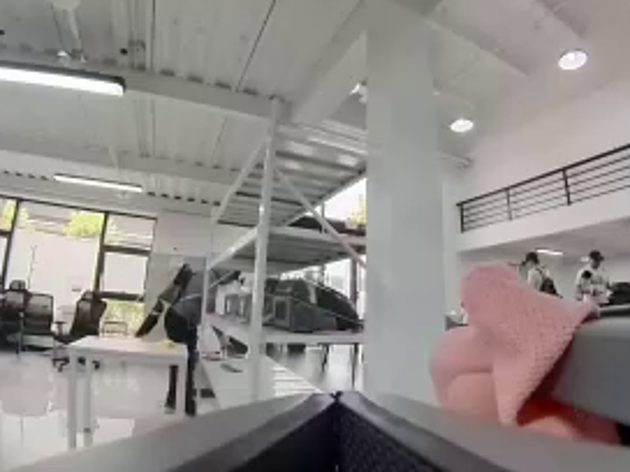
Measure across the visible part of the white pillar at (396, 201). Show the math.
Real size ≈ 29.2 cm
Endpoints: (369, 201), (441, 201)
Apparent size = 441 − 369 = 72 px
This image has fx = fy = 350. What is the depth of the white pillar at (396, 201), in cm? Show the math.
Depth = focal length × real size ÷ apparent size = 350 × 29.2 ÷ 72 = 141.9 cm
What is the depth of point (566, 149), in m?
5.565
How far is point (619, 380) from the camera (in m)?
0.077
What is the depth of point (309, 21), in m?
2.102
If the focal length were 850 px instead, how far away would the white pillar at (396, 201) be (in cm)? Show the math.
Depth = focal length × real size ÷ apparent size = 850 × 29.2 ÷ 72 = 344.7 cm
